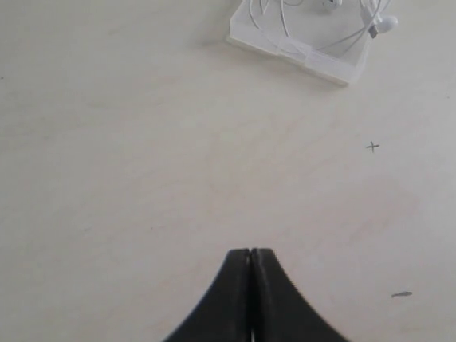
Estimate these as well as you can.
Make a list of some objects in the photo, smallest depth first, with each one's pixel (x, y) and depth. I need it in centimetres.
white plastic tray: [312, 26]; 33.7 cm
white earphones: [376, 23]; 34.0 cm

